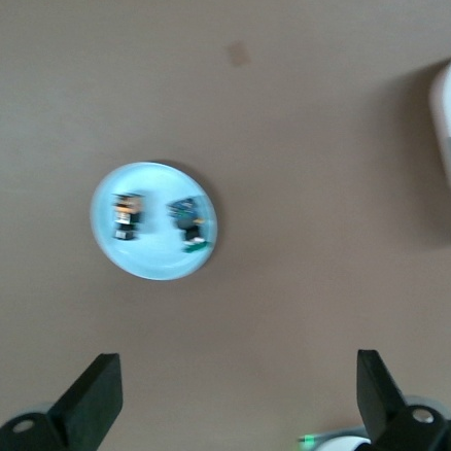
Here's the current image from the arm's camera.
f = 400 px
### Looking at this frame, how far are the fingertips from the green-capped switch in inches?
16.7 inches from the fingertips.

